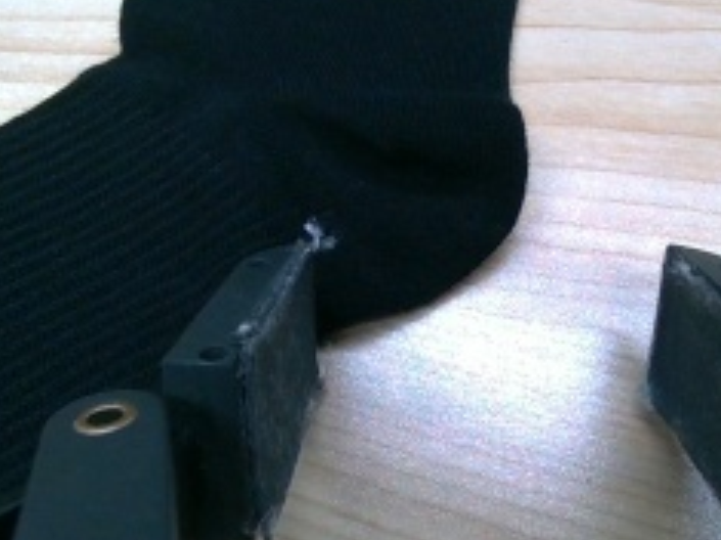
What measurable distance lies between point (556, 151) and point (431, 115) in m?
0.025

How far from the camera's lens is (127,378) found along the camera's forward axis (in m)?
0.107

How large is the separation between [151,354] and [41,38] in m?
0.085

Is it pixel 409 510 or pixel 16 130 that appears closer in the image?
pixel 409 510

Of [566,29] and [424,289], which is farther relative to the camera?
[566,29]

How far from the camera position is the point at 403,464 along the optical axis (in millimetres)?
99

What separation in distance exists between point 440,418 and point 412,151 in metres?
0.051

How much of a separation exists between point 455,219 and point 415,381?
30 mm

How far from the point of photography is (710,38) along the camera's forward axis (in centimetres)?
13.7

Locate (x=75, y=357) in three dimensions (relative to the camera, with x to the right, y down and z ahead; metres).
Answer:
(-0.045, 0.014, 0.111)

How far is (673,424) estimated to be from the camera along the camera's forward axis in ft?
0.306

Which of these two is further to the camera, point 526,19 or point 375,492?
point 526,19

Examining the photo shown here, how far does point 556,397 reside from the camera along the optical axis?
0.333 feet

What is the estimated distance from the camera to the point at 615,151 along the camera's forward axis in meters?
0.124

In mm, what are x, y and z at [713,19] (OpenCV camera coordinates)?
(78, -56, 140)

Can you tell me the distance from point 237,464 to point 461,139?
8.0 centimetres

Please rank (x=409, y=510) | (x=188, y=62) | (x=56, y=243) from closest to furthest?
(x=409, y=510) < (x=56, y=243) < (x=188, y=62)

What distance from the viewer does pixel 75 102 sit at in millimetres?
140

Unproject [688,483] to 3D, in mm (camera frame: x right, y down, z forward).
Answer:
(48, 31, 93)

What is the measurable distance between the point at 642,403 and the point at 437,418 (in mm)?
32

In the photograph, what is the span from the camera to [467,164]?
4.86 inches

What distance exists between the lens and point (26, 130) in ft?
0.450

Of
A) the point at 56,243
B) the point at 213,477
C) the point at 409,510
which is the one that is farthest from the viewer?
the point at 56,243
